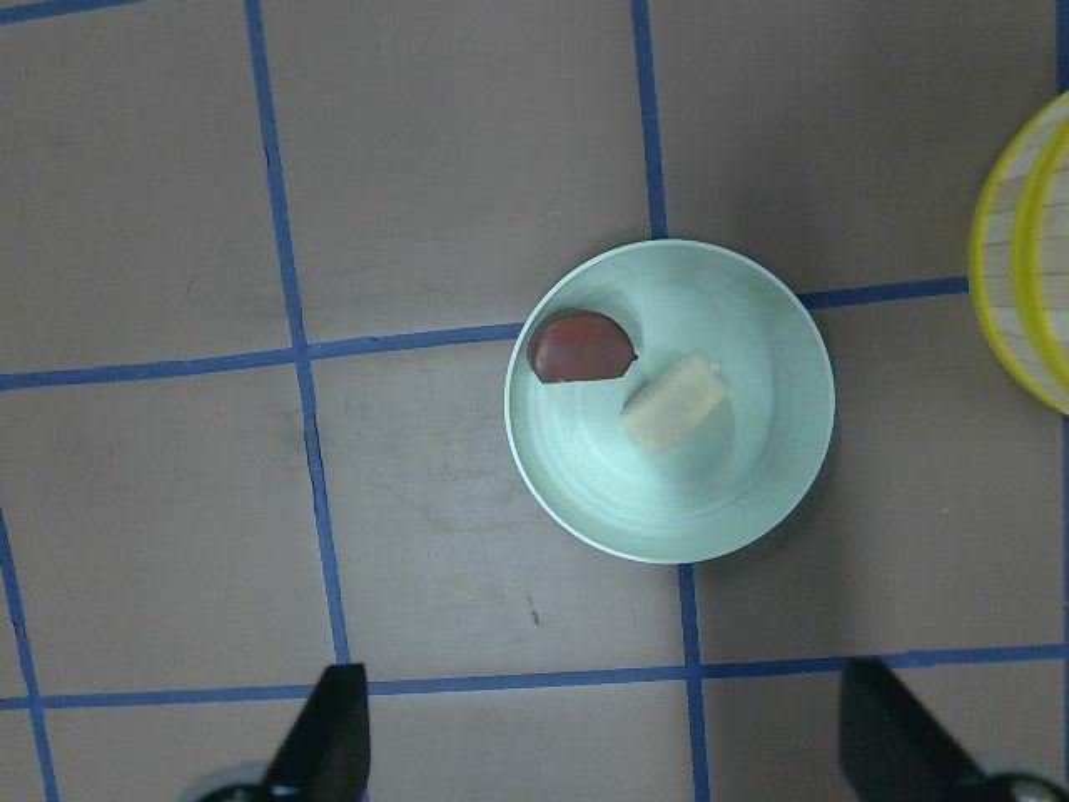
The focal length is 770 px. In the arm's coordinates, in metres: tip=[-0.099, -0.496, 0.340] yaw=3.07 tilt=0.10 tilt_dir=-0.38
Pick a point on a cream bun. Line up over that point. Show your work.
Cream bun: at (675, 403)
Going straight down, the gripper lands at: (612, 448)
Error right in the image ~ 0.039 m
Error up in the image ~ 0.030 m
Image right, in the arm's axes = (cos(yaw), sin(yaw)) = (cos(3.07), sin(3.07)) = (-0.997, 0.072)
Image up, in the arm's axes = (-sin(yaw), cos(yaw)) = (-0.072, -0.997)
Move = error right * image right + error up * image up = 0.039 * (-0.997, 0.072) + 0.030 * (-0.072, -0.997) = (-0.041, -0.027) m
Target = tip + move = (-0.099, -0.496) + (-0.041, -0.027) = (-0.140, -0.523) m
Distance to move = sqrt((-0.041)**2 + (-0.027)**2) = 0.049 m
Lined up before the move (within 0.02 m)? 0.049 >= 0.02, so no
